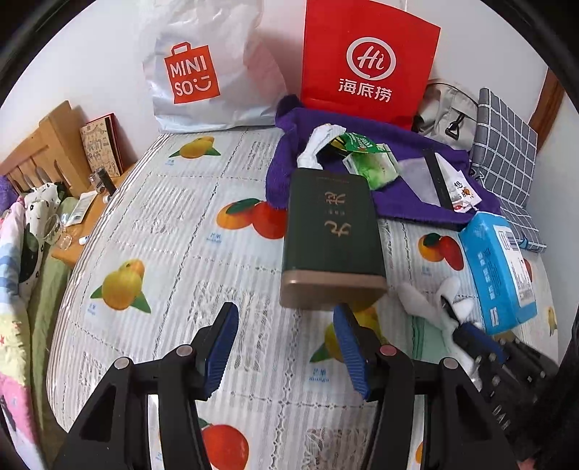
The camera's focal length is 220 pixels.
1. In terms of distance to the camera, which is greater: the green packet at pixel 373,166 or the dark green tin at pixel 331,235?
the green packet
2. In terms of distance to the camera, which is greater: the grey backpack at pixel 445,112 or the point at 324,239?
the grey backpack at pixel 445,112
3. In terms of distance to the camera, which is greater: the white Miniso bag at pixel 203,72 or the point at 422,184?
the point at 422,184
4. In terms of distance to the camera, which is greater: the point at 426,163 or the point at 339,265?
the point at 426,163
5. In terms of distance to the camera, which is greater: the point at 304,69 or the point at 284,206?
the point at 304,69
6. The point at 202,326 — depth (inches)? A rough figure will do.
7 inches
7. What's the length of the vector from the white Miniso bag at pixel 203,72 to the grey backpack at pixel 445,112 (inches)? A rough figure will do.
18 inches
